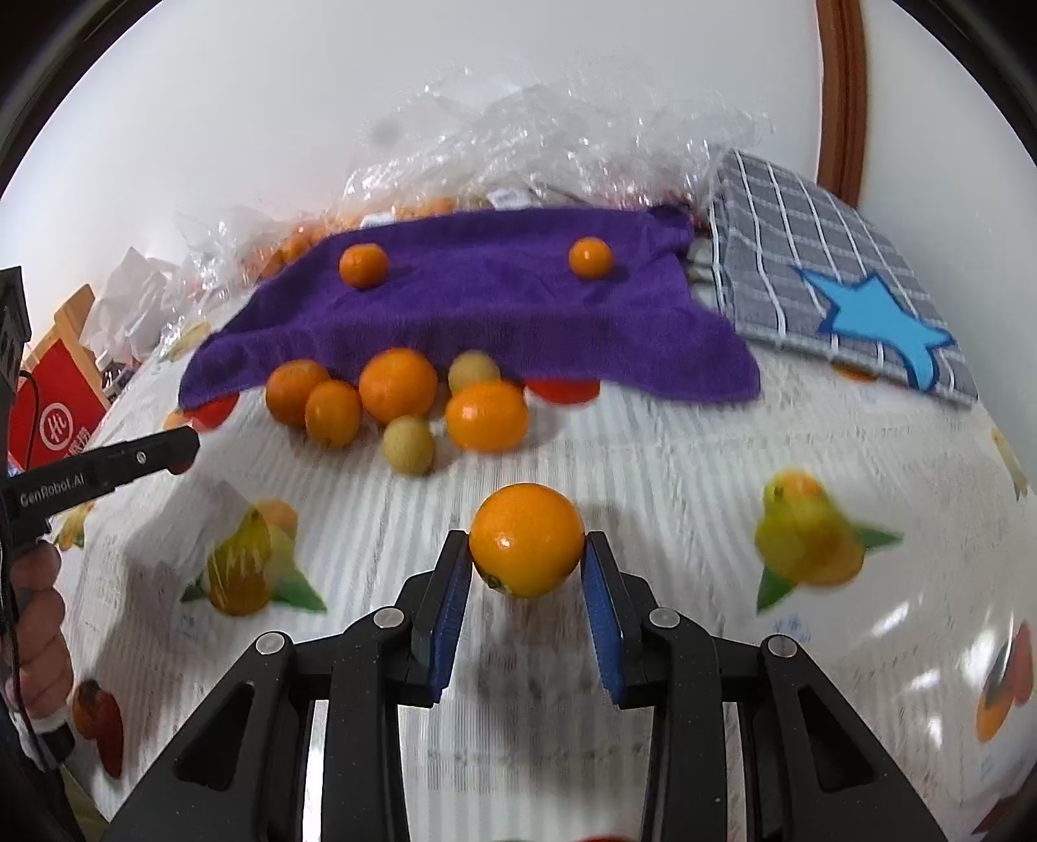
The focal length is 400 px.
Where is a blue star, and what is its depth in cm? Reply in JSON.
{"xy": [851, 311], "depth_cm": 21.2}
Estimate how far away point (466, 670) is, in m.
0.115
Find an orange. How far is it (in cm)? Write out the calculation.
Position in the image: (527, 533)
Edge pixels: (503, 591), (549, 488)
Apparent size = sqrt((549 - 503)^2 + (591 - 488)^2) = 113 px
Actual size: about 3.2 cm
Depth = focal length * actual size / apparent size = 400 * 3.2 / 113 = 11.3 cm
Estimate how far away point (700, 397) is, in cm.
18.6
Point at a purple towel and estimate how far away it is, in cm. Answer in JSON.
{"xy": [487, 282], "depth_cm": 28.8}
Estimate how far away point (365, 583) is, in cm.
14.0
